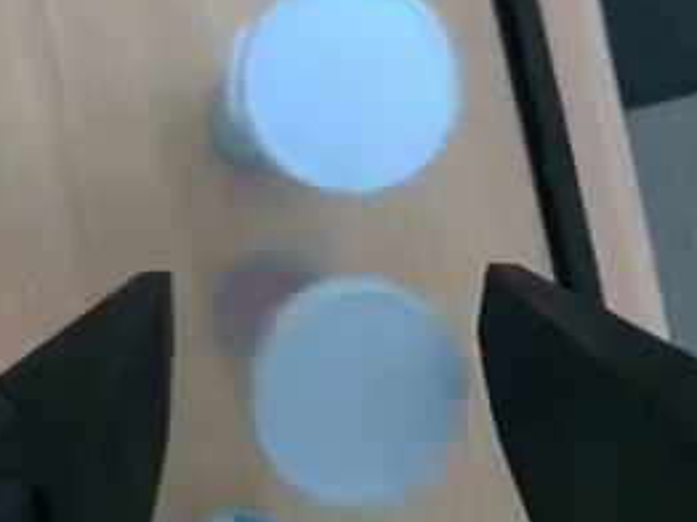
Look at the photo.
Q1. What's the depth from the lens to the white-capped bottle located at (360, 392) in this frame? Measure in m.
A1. From where the picture was taken, the white-capped bottle located at (360, 392) is about 0.099 metres away.

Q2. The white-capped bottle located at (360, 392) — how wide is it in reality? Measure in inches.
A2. The width across the white-capped bottle located at (360, 392) works out to 1.0 inches.

